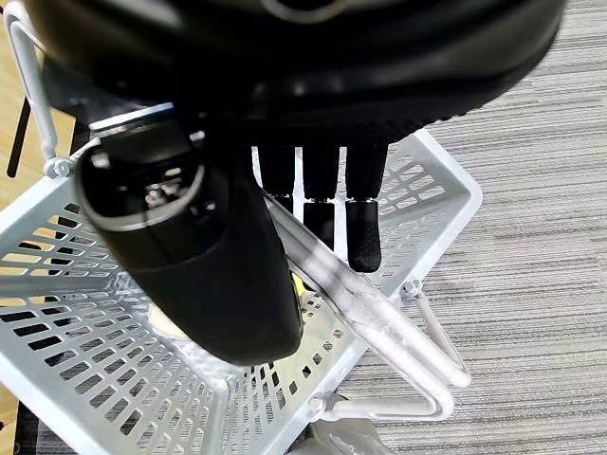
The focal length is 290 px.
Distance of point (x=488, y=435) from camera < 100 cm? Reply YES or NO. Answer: YES
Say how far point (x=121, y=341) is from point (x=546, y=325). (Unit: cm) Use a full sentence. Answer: Going straight from point (x=121, y=341) to point (x=546, y=325) covers 68.8 cm.
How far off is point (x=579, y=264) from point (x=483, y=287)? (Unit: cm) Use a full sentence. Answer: Taking depth into account, point (x=483, y=287) and point (x=579, y=264) are 19.5 cm apart.
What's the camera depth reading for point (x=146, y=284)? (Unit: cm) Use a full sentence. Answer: The depth at point (x=146, y=284) is 6.5 cm.
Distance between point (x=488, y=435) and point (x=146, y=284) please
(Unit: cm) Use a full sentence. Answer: From point (x=488, y=435) to point (x=146, y=284) it is 64.7 cm.
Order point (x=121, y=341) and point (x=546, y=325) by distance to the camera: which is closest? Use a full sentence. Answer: Comparing point (x=121, y=341) with point (x=546, y=325), the nearer to the camera is point (x=121, y=341).
